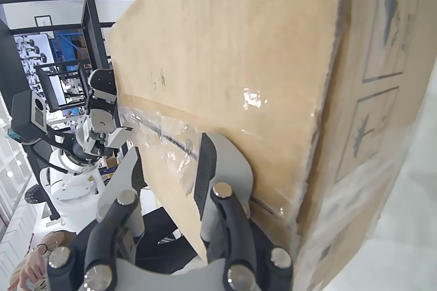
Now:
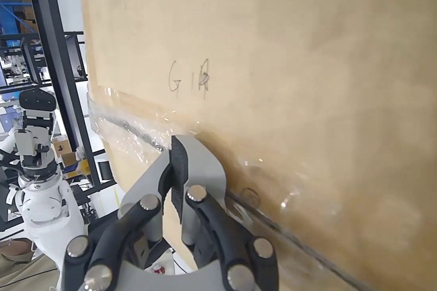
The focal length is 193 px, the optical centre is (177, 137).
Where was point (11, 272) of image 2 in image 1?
hidden
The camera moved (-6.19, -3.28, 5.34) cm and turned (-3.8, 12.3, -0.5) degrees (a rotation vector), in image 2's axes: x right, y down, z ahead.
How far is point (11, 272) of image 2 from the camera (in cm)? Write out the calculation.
In image 1: hidden, so can't triangulate
Depth ≈ 72.4 cm
